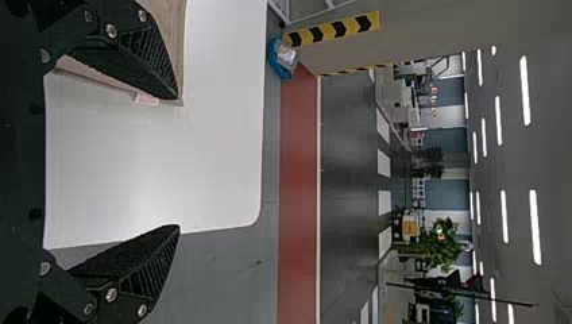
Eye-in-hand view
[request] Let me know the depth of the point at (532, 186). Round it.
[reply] From where the picture was taken, the point at (532, 186) is about 513 cm away.
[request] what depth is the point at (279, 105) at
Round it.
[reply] The distance from the camera to the point at (279, 105) is 244 cm.
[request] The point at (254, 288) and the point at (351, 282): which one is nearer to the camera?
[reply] In the depth comparison of the point at (254, 288) and the point at (351, 282), the closer one is the point at (254, 288).
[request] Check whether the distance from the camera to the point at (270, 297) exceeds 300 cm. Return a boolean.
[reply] false
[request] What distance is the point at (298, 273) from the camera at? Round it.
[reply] The camera is separated from the point at (298, 273) by 268 cm.
